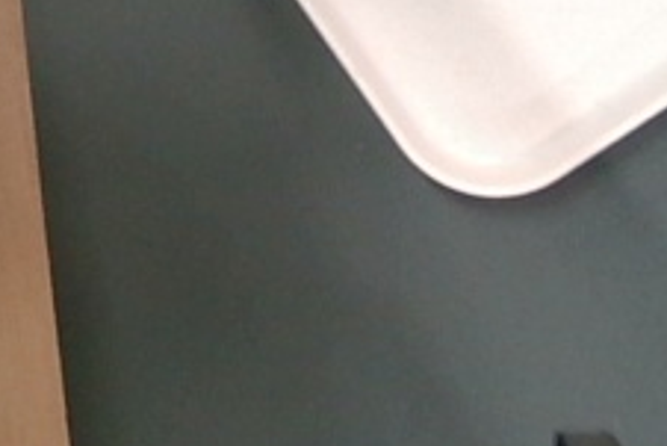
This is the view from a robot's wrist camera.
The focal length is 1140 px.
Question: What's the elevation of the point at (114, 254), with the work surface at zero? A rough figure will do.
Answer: Relative to the work surface, the height of the point at (114, 254) is 0 cm.

